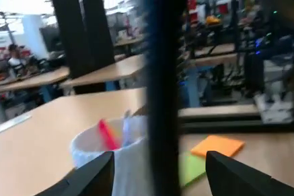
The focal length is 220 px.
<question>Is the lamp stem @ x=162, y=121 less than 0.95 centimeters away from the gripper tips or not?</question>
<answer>nope</answer>
